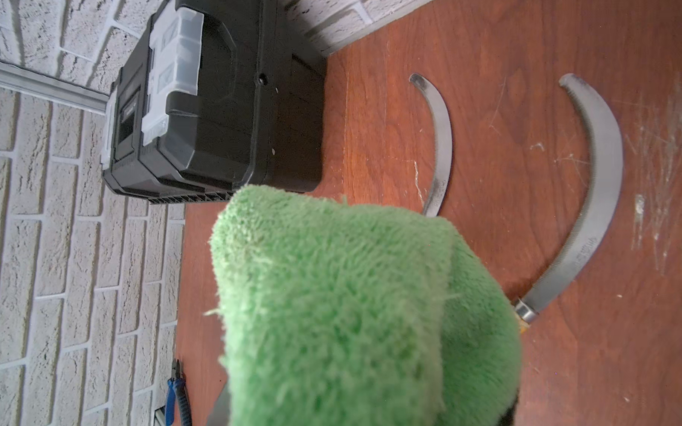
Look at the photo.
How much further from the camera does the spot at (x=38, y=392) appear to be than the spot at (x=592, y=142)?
about 33.2 cm
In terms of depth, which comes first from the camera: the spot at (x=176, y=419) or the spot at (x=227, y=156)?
the spot at (x=227, y=156)
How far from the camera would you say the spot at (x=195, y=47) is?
about 21.6 cm
